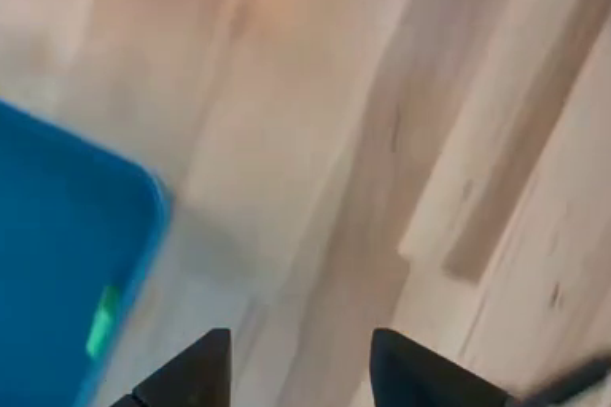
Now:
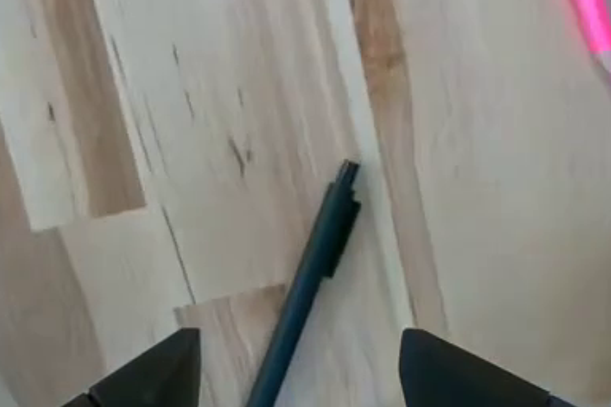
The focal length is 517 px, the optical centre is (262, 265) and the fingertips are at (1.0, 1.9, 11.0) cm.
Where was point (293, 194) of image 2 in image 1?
[569, 341]
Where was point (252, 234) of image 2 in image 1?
[526, 346]
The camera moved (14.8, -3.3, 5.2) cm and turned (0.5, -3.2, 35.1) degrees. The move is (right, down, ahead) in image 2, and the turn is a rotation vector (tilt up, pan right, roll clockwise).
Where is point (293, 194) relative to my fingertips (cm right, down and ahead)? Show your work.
Same point in image 1: (569, 341)
Lens distortion: small
Without the rotation = (569, 341) rotated by (-0.5, 3.2, -35.1) degrees = (596, 142)
Disparity in x = 596 − 293 = 303 px
Pixels from centre = 596 − 262 = 334 px
Depth = (focal length × move right − pixels from centre × move ahead) / disparity = (517 × 14.8 − 334 × 5.2) / 303 = (7651.6 − 1736.8) / 303 = 5914.8 / 303 = 19.5 cm
Right of the camera = (x − centre x) × depth / focal length = (293 − 262) × 19.5 / 517 = 1.2 cm
Down from the camera = (y − centre y) × depth / focal length = (194 − 265) × 19.5 / 517 = -2.7 cm
From the fingertips = (right, down, depth) − fingertips = (1.2, -2.7, 19.5) − (1.0, 1.9, 11.0) = (0.2, -4.6, 8.5) cm
Between the fingers? no
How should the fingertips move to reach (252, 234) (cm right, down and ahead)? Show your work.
Same point in image 1: (526, 346)
Lens distortion: small
Without the rotation = (526, 346) rotated by (-0.5, 3.2, -35.1) degrees = (562, 172)
Disparity in x = 562 − 252 = 310 px
Pixels from centre = 562 − 262 = 300 px
Depth = (focal length × move right − pixels from centre × move ahead) / disparity = (517 × 14.8 − 300 × 5.2) / 310 = (7651.6 − 1560) / 310 = 6091.6 / 310 = 19.7 cm
Right of the camera = (x − centre x) × depth / focal length = (252 − 262) × 19.7 / 517 = -0.4 cm
Down from the camera = (y − centre y) × depth / focal length = (234 − 265) × 19.7 / 517 = -1.2 cm
From the fingertips = (right, down, depth) − fingertips = (-0.4, -1.2, 19.7) − (1.0, 1.9, 11.0) = (-1.4, -3.1, 8.7) cm
Between the fingers? no
